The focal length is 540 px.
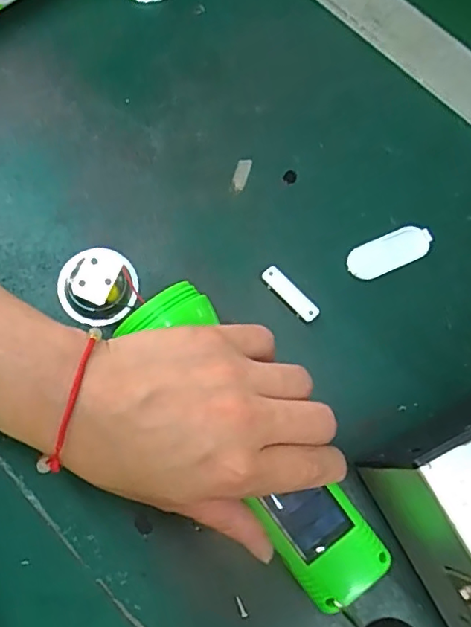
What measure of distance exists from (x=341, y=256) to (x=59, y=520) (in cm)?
21.5

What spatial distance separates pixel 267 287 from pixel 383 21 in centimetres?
20.9

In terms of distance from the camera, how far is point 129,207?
12.77 inches

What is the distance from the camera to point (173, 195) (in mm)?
331

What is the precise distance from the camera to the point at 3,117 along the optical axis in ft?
1.079

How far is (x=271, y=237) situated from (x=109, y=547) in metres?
0.194

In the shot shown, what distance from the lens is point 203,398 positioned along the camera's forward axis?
0.223m

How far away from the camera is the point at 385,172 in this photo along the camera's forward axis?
34.5 cm

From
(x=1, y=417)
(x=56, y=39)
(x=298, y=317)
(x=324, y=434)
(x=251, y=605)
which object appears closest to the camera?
(x=1, y=417)

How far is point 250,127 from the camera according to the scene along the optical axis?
1.154 ft

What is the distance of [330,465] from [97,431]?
0.105m

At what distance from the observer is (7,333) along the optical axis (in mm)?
218

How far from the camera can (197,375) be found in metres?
0.229

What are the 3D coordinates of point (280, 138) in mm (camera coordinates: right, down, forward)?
(27, -110, 351)

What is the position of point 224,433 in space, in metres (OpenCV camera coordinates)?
(-0.005, 0.048, 0.216)

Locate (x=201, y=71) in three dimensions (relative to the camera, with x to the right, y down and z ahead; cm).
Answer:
(-2.4, -15.8, 35.6)

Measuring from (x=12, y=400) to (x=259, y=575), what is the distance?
156mm

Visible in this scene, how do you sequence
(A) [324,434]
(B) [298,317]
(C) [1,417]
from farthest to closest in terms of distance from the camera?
(B) [298,317] → (A) [324,434] → (C) [1,417]

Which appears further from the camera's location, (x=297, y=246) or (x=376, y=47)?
(x=376, y=47)

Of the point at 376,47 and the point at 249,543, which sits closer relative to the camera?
the point at 249,543

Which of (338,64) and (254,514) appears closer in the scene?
(254,514)

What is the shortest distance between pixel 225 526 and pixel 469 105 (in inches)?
11.97

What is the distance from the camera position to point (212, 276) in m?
0.319
